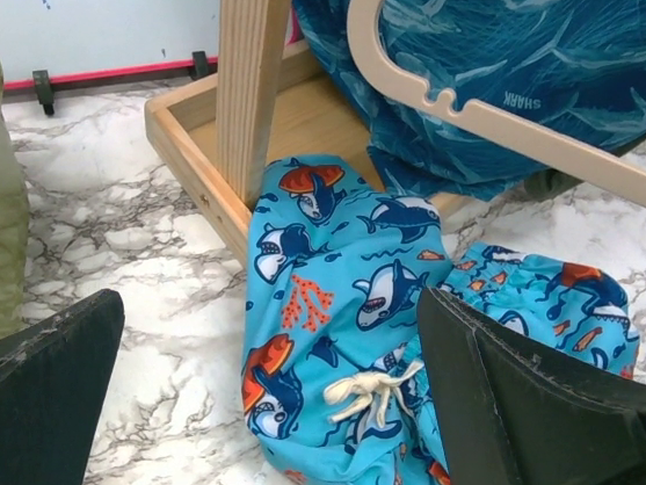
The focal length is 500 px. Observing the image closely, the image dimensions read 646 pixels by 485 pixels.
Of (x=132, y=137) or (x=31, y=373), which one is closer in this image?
(x=31, y=373)

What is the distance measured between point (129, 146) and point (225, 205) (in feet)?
0.470

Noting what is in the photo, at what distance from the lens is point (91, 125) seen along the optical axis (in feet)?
1.576

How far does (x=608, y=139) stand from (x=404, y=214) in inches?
6.35

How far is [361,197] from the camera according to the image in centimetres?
46.1

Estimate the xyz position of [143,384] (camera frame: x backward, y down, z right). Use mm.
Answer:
(-380, 109, -139)

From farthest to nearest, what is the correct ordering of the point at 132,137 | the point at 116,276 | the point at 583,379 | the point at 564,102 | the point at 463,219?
the point at 463,219 → the point at 132,137 → the point at 116,276 → the point at 564,102 → the point at 583,379

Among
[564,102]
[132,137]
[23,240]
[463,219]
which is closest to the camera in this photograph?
[564,102]

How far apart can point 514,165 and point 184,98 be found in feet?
0.965

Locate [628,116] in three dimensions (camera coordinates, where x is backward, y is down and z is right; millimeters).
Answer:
(-337, -83, 200)

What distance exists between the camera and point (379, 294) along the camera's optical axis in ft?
1.298

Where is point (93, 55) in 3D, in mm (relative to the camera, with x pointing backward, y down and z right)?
(-471, -182, -223)

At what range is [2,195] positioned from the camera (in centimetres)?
29.1

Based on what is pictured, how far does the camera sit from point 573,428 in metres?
0.071

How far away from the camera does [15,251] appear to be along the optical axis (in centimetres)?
33.9

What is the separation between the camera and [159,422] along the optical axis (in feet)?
1.215

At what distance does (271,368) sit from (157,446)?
10.2 centimetres

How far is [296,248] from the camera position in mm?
396

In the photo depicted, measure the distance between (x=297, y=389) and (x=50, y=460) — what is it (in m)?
0.275

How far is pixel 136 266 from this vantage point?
0.423m

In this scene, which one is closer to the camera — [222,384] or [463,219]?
[222,384]

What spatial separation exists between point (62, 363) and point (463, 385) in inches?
3.46

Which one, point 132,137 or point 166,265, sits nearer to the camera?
point 166,265
